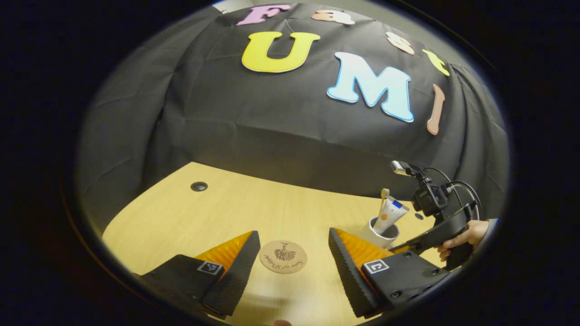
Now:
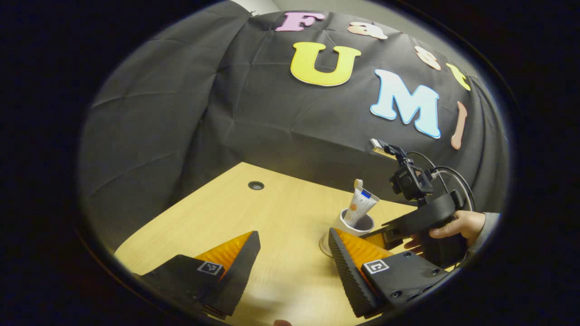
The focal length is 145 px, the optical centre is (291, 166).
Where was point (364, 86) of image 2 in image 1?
[321, 69]
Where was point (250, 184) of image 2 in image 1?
[193, 186]
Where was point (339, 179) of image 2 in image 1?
[295, 174]
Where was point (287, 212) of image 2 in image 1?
[227, 215]
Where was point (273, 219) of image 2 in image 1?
[209, 224]
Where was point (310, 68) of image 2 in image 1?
[262, 56]
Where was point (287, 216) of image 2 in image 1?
[226, 220]
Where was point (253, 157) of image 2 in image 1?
[202, 156]
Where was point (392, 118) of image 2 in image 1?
[354, 101]
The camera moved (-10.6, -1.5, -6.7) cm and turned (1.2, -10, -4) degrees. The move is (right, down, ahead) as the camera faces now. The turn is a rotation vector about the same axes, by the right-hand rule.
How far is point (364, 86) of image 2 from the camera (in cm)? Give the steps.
In image 1: (321, 69)
Lens distortion: too large to triangulate
Estimated depth ≈ 51.8 cm
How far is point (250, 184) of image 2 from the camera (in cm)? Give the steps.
In image 1: (193, 186)
Lens distortion: too large to triangulate
Estimated depth ≈ 53.2 cm
